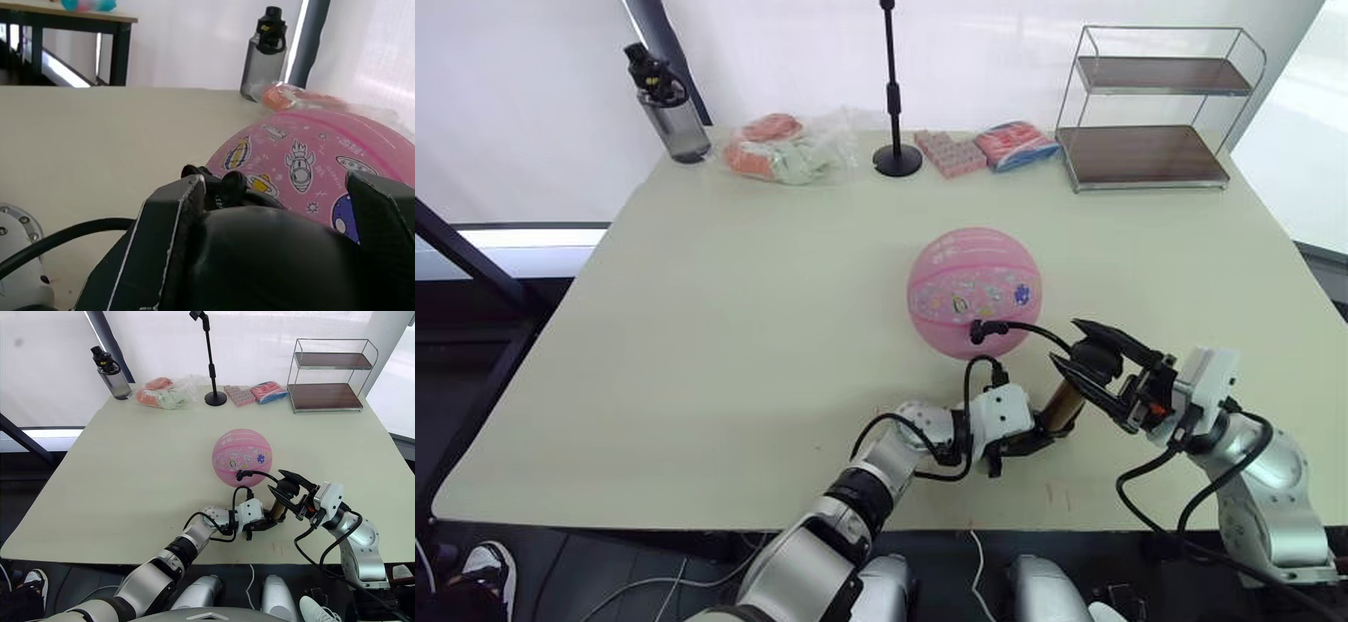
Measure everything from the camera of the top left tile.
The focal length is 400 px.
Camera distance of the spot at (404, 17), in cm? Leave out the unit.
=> 87.5
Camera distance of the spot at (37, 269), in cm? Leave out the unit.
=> 21.8
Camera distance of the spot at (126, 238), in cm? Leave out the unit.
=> 6.9
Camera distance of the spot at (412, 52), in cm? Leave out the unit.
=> 86.3
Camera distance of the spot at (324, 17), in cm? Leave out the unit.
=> 106.3
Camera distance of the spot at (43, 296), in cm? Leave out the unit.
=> 20.9
